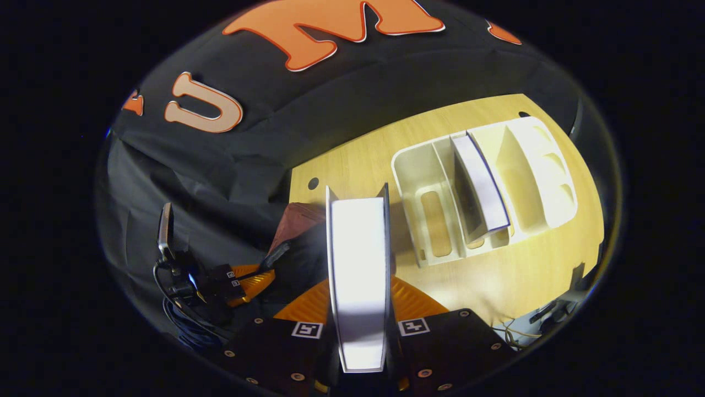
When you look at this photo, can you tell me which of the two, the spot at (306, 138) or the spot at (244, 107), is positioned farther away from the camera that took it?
The more distant is the spot at (306, 138).
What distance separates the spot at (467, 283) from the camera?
Its depth is about 31.5 cm.
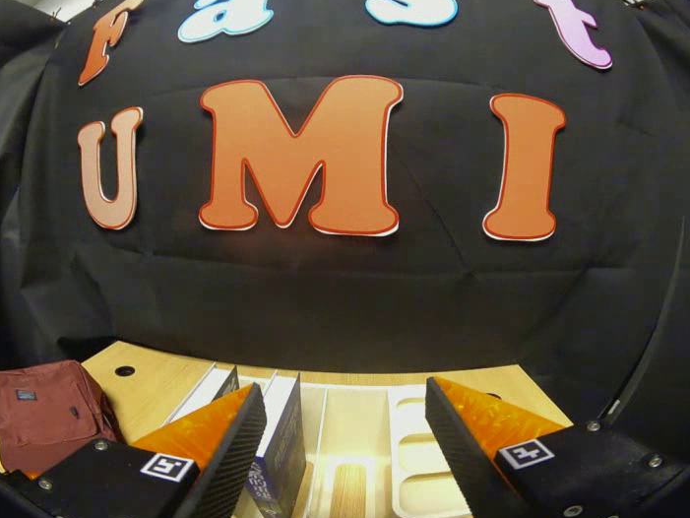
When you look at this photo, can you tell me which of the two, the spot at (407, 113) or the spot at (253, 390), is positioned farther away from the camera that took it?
The more distant is the spot at (407, 113).
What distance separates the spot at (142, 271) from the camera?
Its depth is about 61.4 cm.
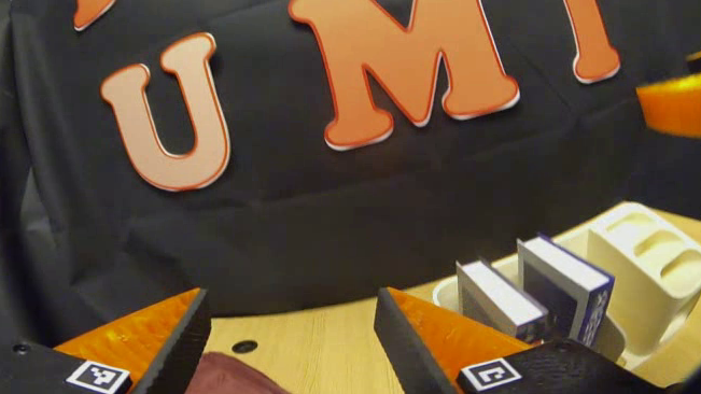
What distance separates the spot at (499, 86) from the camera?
Its depth is about 32.6 cm.
